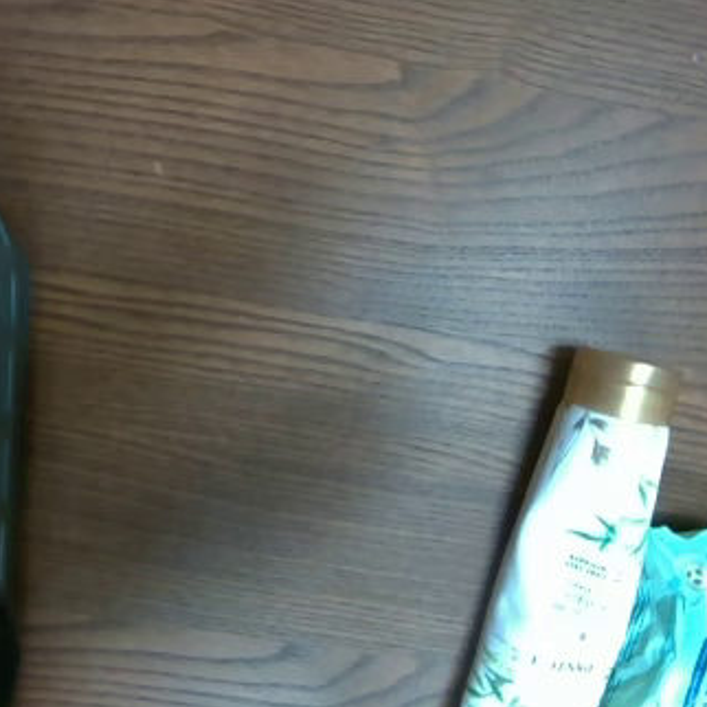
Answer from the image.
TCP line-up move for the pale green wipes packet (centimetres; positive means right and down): [+13.9, +20.5]
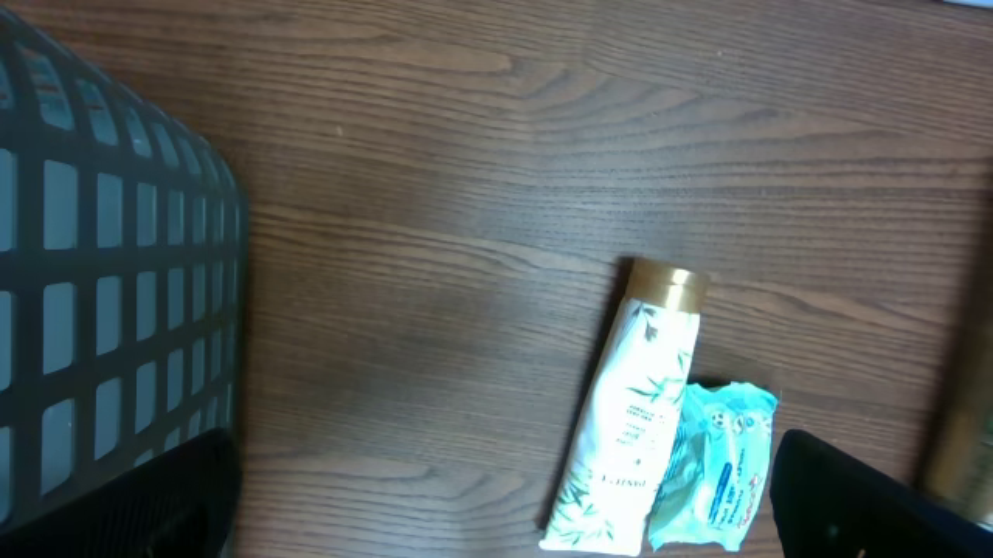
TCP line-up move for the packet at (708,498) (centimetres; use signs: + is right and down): [+13.8, +20.2]
